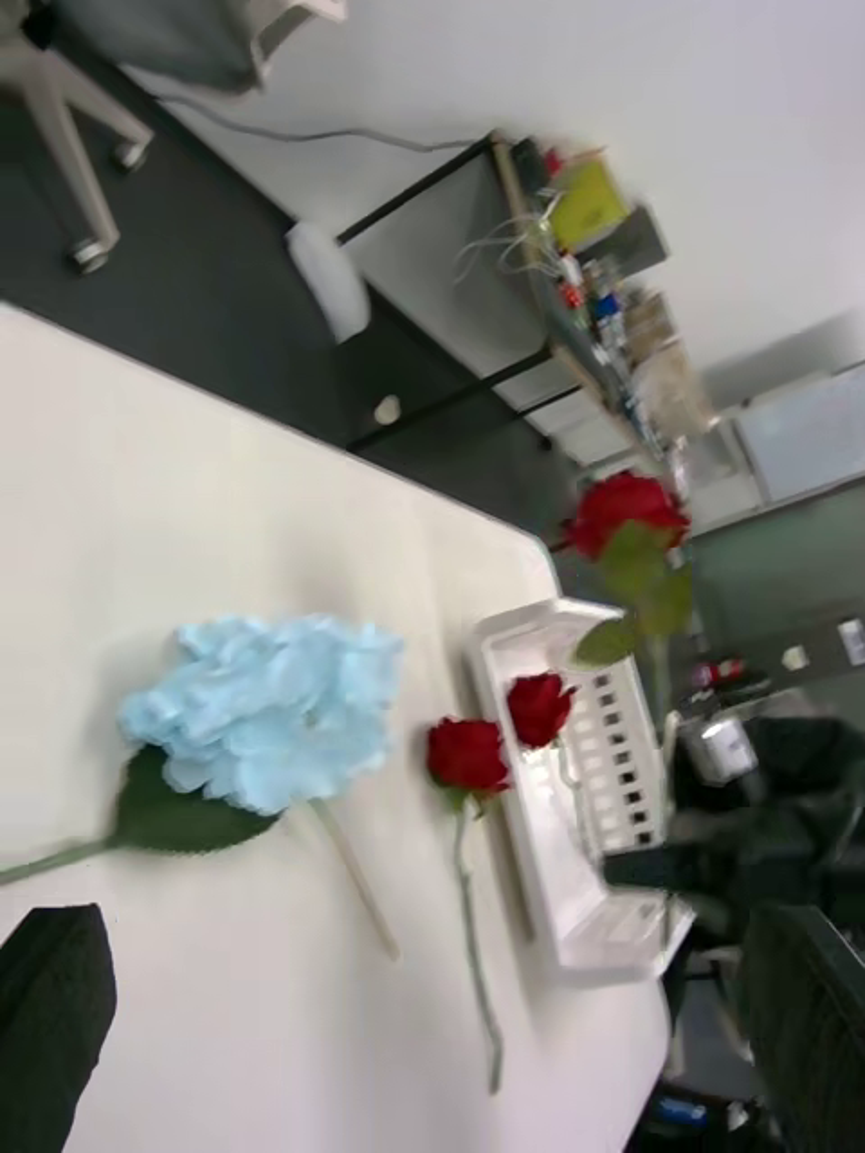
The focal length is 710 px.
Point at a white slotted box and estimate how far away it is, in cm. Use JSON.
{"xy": [608, 739], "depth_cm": 91.2}
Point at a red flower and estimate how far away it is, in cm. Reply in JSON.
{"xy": [536, 710], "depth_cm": 72.9}
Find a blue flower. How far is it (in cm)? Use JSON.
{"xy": [262, 717], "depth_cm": 37.7}
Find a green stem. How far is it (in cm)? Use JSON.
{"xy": [496, 1047], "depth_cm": 59.4}
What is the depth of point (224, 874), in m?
0.419
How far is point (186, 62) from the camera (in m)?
1.185
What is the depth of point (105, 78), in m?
1.734
